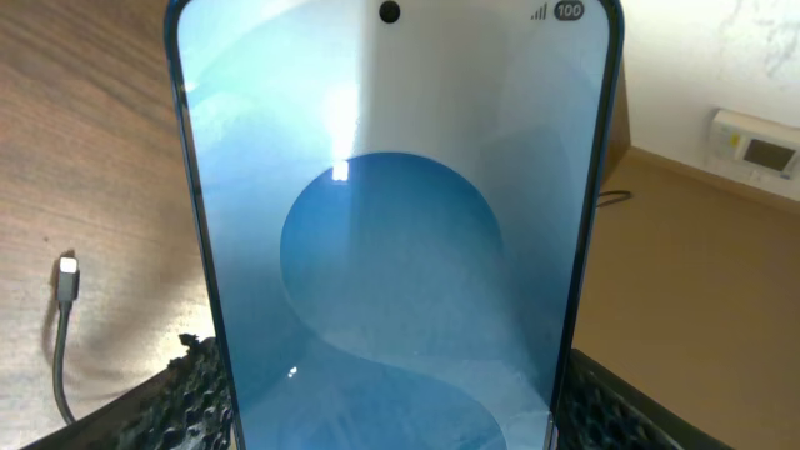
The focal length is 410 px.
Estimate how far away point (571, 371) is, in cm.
8.6
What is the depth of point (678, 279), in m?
0.76
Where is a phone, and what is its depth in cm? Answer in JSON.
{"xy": [395, 120], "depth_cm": 7.1}
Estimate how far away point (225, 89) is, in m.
0.07
